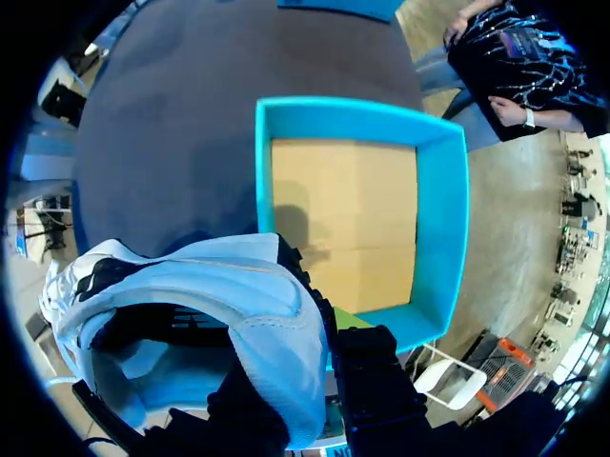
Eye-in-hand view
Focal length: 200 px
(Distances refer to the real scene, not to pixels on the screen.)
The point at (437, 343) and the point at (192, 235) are 223.4cm apart.
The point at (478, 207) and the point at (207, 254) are 197.2cm apart.
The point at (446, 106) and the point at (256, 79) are 160.9cm apart.
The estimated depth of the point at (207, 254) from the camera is 10.8cm.
